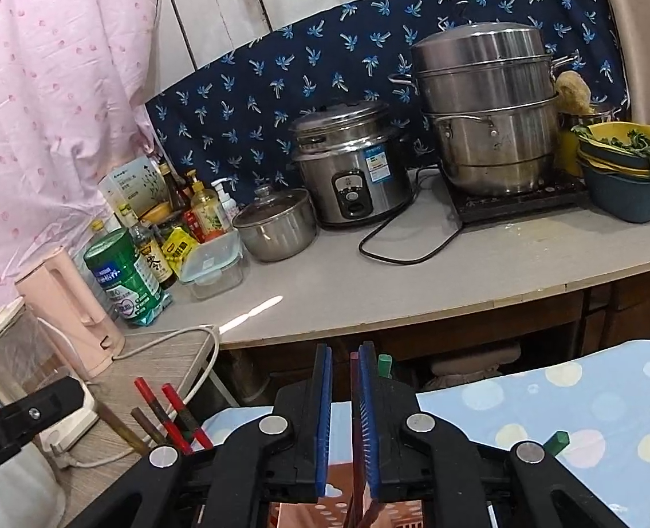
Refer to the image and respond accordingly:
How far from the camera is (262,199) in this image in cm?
77.3

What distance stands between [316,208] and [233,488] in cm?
76.1

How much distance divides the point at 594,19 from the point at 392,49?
22.93 inches

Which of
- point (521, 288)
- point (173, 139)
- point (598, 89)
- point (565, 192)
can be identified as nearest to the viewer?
point (521, 288)

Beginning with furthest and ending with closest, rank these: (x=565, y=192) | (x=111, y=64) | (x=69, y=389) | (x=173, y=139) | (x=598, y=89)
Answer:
(x=173, y=139)
(x=111, y=64)
(x=598, y=89)
(x=565, y=192)
(x=69, y=389)

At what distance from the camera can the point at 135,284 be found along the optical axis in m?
0.69

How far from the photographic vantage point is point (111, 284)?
66.5 centimetres

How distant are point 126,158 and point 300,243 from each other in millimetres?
656

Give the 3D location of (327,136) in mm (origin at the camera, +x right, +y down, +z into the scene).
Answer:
(3, -261, 695)

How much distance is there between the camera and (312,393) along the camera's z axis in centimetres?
9.3

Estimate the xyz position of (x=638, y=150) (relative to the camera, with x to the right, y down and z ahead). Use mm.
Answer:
(498, -186, 380)

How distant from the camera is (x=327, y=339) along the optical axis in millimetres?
584

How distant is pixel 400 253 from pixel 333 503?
472mm

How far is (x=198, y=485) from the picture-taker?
63 millimetres

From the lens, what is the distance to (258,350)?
2.264ft

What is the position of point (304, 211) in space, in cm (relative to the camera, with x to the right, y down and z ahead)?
(-4.5, -11.4, 77.0)

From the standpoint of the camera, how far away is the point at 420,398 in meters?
0.40

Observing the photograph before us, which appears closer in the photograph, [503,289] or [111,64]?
[503,289]

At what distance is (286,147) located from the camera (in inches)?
40.02

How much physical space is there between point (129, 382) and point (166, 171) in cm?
62.6

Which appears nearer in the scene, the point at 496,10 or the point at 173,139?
the point at 496,10

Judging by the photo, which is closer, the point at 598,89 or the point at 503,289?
the point at 503,289

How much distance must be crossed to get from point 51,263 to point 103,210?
0.43 meters
